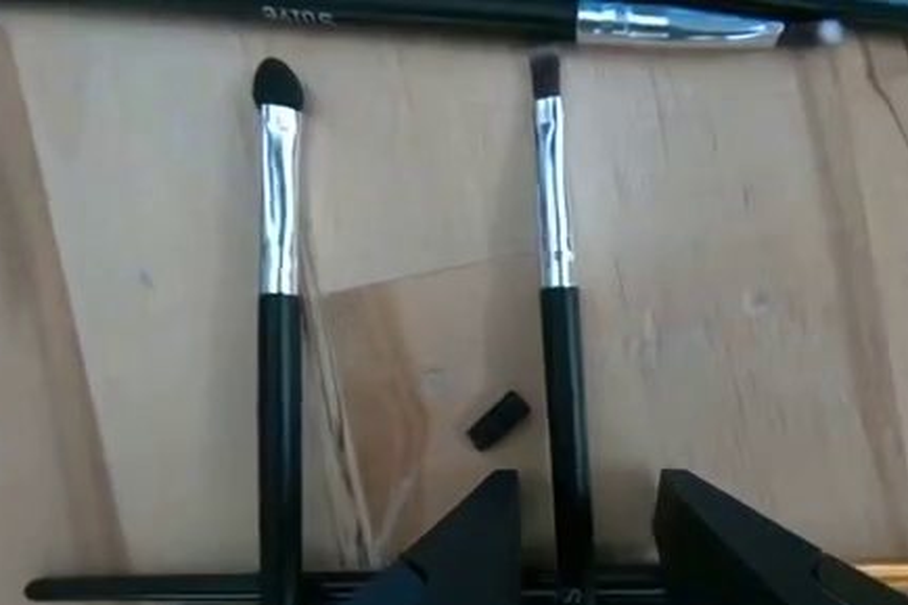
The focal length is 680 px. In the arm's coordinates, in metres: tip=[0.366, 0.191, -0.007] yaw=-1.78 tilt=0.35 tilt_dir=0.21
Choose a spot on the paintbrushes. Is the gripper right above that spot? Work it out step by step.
Paintbrushes: pixel (557, 315)
Where the gripper would land: (599, 491)
Offset right in the picture ≈ -0.006 m
Offset up in the picture ≈ 0.028 m
Picture right, in the arm's axes = (cos(yaw), sin(yaw)) = (cos(-1.78), sin(-1.78)) = (-0.208, -0.978)
Picture up, in the arm's axes = (-sin(yaw), cos(yaw)) = (0.978, -0.208)
Move = offset right * picture right + offset up * picture up = -0.006 * (-0.208, -0.978) + 0.028 * (0.978, -0.208) = (0.029, 0.000) m
New position = tip + move = (0.366, 0.191) + (0.029, 0.000) = (0.395, 0.191) m
Distance to move = sqrt(0.029^2 + 0.000^2) = 0.029 m
Lined up (within 0.02 m)? 0.029 >= 0.02, so no
